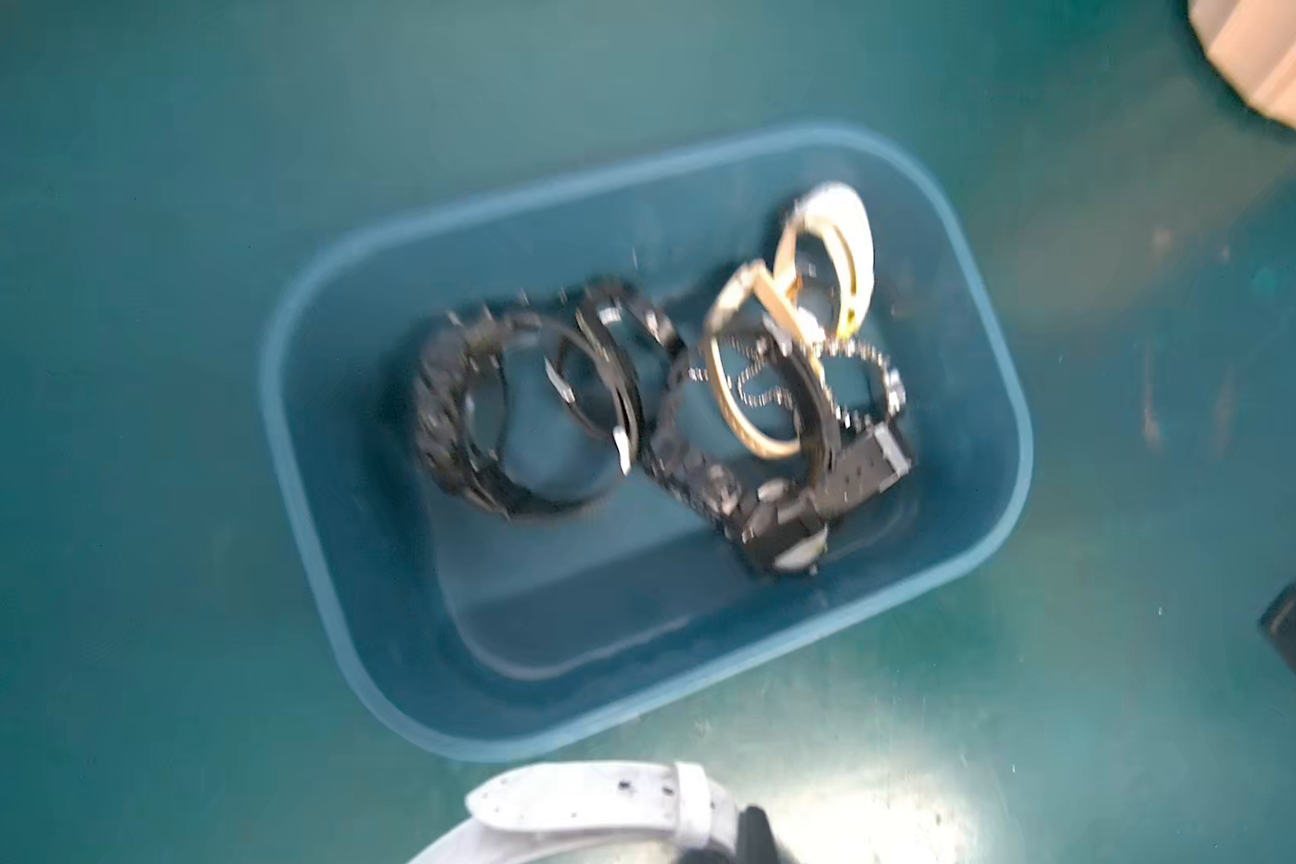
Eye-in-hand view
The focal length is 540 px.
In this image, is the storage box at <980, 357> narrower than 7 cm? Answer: no
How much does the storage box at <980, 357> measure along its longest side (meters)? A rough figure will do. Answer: approximately 0.24 m
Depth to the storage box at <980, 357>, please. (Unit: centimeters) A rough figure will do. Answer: approximately 20 cm
